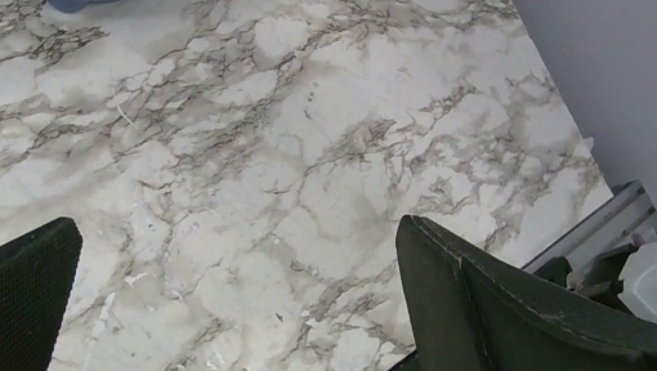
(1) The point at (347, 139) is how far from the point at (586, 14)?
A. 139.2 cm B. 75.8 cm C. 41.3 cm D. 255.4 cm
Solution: C
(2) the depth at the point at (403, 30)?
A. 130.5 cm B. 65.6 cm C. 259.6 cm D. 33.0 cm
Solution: B
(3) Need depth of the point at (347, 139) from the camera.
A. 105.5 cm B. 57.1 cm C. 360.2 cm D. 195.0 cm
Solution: B
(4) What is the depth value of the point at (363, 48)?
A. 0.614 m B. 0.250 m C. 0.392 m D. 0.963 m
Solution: A
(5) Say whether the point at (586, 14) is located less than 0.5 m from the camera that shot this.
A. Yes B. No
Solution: B
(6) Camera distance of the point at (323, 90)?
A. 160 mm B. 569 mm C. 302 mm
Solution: B
